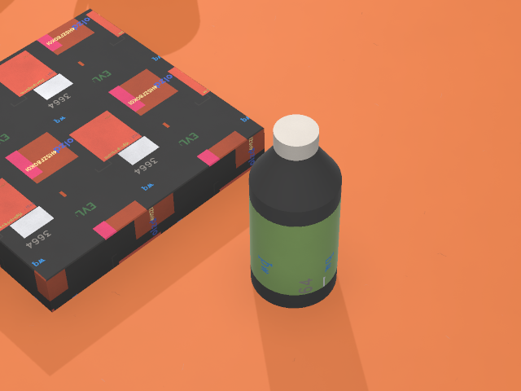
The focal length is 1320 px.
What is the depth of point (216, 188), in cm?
101.3
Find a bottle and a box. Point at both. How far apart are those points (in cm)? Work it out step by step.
Bottle: pixel (295, 217), depth ≈ 87.0 cm
Box: pixel (104, 154), depth ≈ 99.7 cm
Gap in the image plane ≈ 14.8 cm
Depth gap = 99.7 - 87.0 = 12.7 cm
Straight-line distance = sqrt(gap in the image plane^2 + depth gap^2) = sqrt(14.8^2 + 12.7^2) = 19.5 cm
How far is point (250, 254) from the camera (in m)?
0.941
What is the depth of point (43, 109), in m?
1.032
